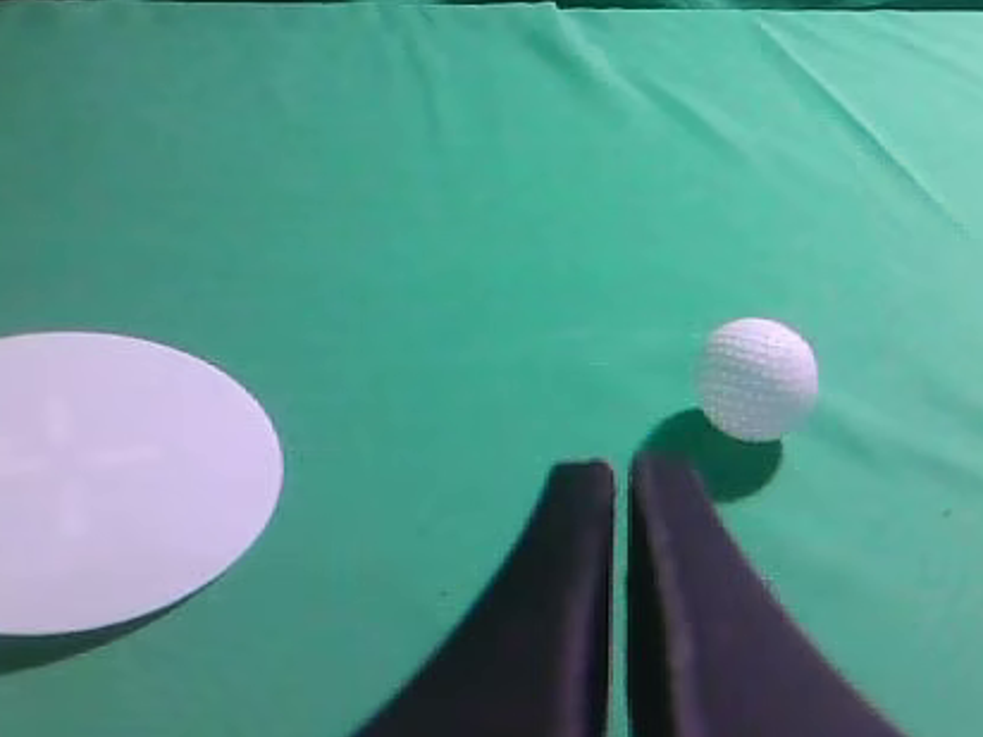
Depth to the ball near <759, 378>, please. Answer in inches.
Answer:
14.5 inches, roughly.
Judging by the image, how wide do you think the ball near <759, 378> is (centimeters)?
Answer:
roughly 3.9 centimeters
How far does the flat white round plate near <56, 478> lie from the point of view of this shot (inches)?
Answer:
Roughly 13.1 inches.
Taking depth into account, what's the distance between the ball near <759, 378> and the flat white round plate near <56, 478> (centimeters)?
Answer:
Close to 20.7 centimeters.
